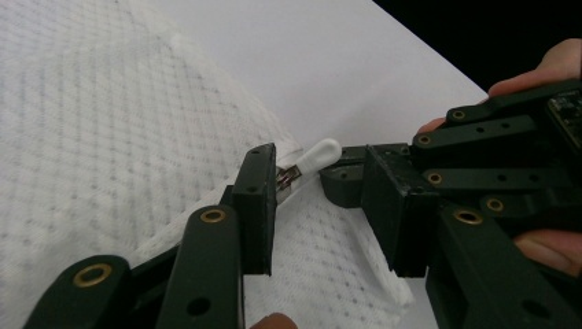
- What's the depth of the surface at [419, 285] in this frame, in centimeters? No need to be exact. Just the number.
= 16
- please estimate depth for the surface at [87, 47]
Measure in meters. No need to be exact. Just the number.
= 0.16
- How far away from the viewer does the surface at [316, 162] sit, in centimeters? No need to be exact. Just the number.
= 13
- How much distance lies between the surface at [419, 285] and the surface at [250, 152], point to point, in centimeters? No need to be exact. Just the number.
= 12
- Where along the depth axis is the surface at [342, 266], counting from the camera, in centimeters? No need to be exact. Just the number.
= 14
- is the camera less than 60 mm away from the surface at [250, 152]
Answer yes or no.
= No.
